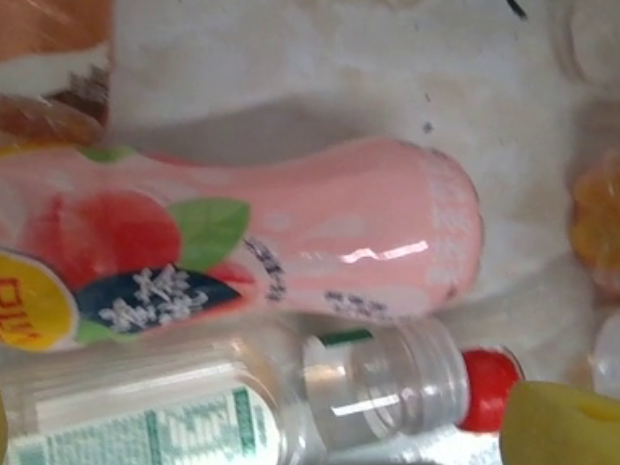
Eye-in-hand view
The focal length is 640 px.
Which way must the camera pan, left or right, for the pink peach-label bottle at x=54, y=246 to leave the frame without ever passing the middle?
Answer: right
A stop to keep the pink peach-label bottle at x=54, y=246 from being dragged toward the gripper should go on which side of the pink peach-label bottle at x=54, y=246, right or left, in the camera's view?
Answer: right
